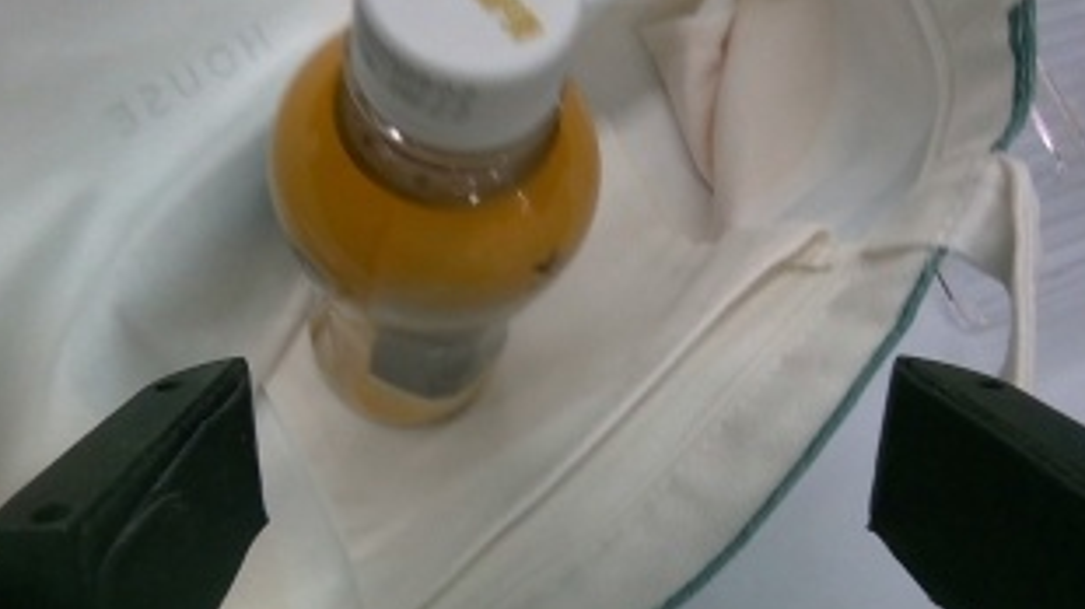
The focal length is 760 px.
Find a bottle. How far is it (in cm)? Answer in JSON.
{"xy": [435, 141], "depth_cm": 10.6}
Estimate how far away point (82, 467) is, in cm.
7.0
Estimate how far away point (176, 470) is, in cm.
7.6
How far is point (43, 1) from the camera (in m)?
0.187
